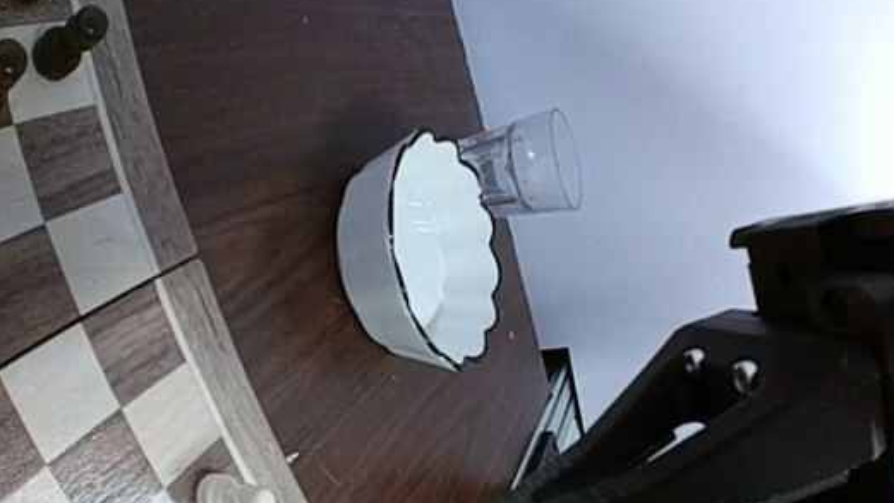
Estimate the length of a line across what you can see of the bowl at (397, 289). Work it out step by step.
Physical size ≈ 12.4 cm
Opposite edges: (412, 134), (425, 361)
Size in the image = √((425 − 412)² + (361 − 134)²) = 227 px
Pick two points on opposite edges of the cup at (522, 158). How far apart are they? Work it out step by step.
Physical size ≈ 7.2 cm
Opposite edges: (510, 124), (540, 211)
Size in the image = √((540 − 510)² + (211 − 124)²) = 92 px
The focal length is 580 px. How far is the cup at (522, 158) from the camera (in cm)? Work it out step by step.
Depth = focal length × physical size ÷ size in the image = 580 × 7.2 ÷ 92 = 45.4 cm
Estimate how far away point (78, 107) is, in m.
0.137
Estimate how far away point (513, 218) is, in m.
0.622
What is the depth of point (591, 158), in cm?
57.9
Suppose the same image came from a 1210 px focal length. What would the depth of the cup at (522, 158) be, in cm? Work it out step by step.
Depth = focal length × physical size ÷ size in the image = 1210 × 7.2 ÷ 92 = 94.7 cm
